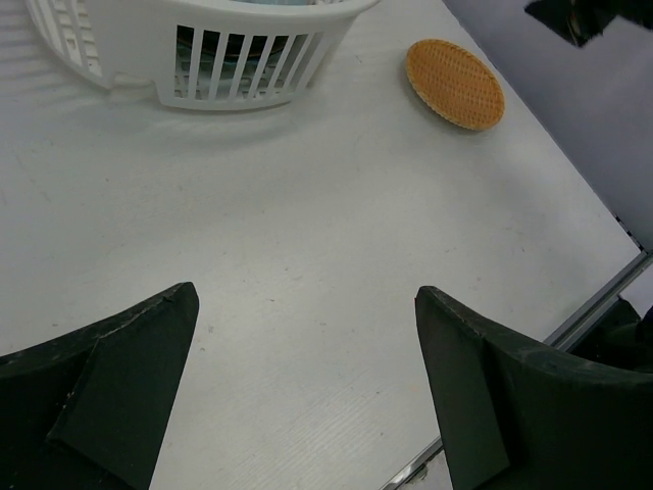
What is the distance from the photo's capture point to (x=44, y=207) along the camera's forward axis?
36.5cm

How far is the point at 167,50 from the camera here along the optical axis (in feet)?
1.197

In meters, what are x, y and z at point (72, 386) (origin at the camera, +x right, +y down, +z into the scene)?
(-0.048, 0.027, 0.078)

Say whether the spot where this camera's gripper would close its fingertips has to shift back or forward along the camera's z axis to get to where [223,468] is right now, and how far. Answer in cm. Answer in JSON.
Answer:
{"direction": "forward", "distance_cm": 18.2}

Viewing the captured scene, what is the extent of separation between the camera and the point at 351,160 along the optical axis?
50.8 cm

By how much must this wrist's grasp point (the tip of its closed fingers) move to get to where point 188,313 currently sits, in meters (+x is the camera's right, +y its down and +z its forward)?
(-0.041, 0.007, -0.006)

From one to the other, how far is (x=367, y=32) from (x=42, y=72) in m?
0.453

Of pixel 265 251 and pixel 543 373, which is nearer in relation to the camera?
pixel 543 373

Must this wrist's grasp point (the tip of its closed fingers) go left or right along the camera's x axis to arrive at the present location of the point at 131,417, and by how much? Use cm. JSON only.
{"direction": "left", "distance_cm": 4.2}

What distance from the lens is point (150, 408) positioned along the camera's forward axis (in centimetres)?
11.2

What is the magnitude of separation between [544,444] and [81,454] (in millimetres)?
87

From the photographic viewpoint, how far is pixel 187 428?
33.5 centimetres

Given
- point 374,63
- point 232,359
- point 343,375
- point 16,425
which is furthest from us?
point 374,63

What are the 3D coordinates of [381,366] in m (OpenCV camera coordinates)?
(0.064, 0.121, 0.412)

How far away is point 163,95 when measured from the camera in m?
0.425

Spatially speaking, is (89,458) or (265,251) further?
(265,251)

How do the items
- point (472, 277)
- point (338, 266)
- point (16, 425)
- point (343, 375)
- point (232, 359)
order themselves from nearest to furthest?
point (16, 425), point (232, 359), point (343, 375), point (338, 266), point (472, 277)

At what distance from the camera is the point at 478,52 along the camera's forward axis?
2.340 feet

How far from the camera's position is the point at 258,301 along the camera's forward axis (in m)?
0.398

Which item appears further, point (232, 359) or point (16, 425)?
point (232, 359)

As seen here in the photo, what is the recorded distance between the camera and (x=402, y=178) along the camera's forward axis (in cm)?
52.5

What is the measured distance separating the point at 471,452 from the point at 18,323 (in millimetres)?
363

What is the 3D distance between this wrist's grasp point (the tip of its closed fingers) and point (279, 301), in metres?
0.260

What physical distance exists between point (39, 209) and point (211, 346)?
0.201 meters

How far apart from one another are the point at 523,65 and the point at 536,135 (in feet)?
0.510

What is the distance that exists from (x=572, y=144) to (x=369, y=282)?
52.6 cm

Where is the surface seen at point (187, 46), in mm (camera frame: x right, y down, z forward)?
(-122, -188, 369)
